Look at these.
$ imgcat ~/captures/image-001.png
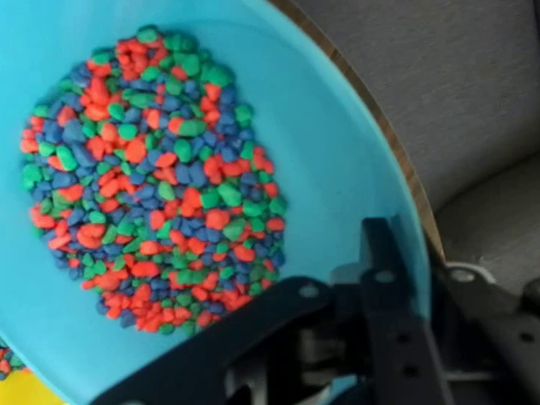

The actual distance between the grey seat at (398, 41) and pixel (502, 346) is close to 100 centimetres.
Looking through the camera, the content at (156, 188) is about 22 centimetres away.
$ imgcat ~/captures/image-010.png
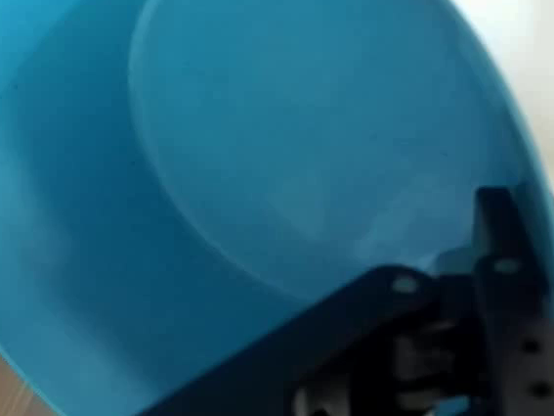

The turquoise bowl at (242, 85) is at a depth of 21 centimetres.
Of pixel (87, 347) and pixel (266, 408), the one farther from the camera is pixel (87, 347).
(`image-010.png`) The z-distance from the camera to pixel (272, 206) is 23 centimetres.
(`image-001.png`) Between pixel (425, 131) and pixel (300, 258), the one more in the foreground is pixel (300, 258).
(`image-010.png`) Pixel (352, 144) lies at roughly 20 centimetres from the camera.
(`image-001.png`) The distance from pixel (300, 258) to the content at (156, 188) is 6 centimetres.
